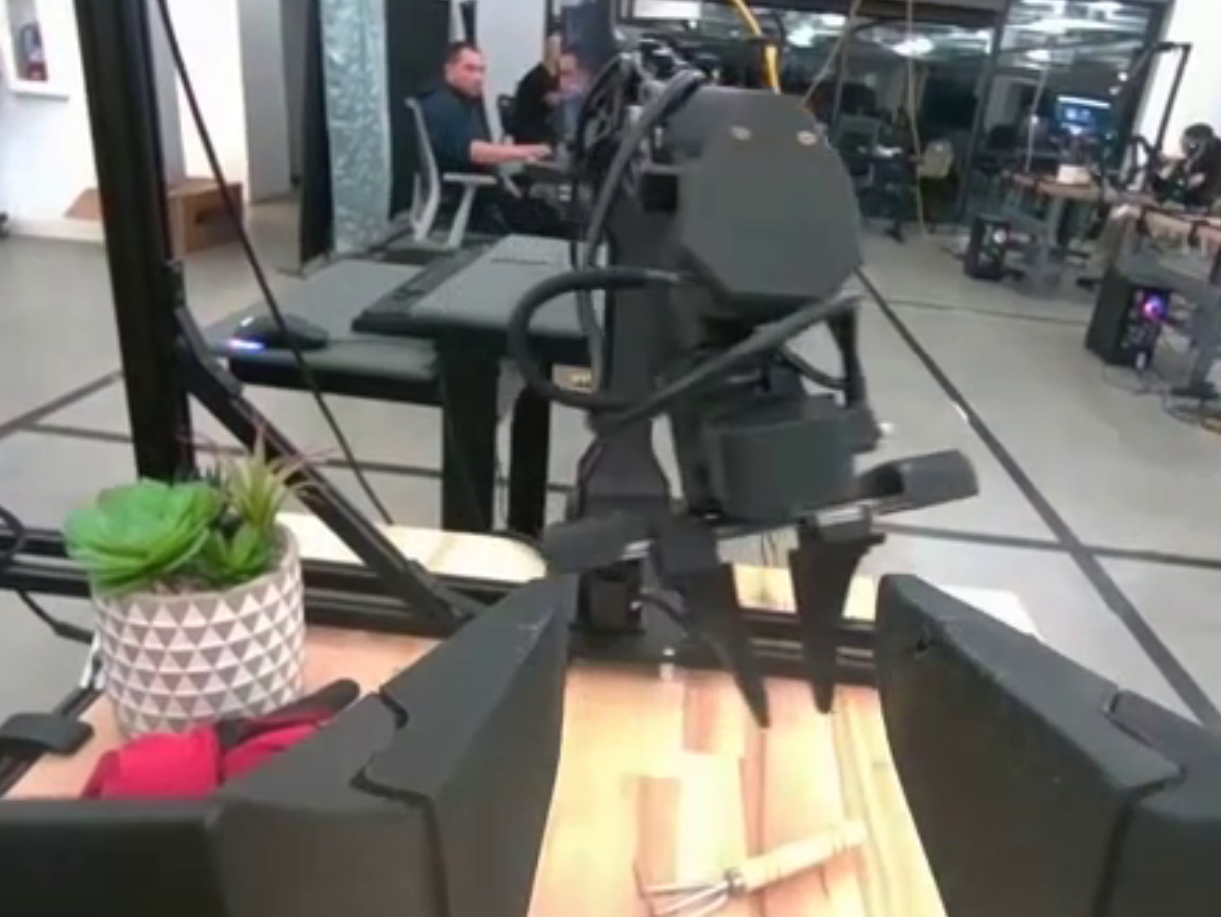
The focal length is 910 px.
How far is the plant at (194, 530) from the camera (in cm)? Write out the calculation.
Physical size ~ 7.7 cm
Edges: (179, 482), (213, 588)
Apparent size = sqrt((213 - 179)**2 + (588 - 482)**2) = 111 px
Depth = focal length * physical size / apparent size = 910 * 7.7 / 111 = 63.1 cm
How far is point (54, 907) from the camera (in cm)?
3.5
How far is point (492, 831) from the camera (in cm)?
6.9
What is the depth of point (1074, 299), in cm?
619.3
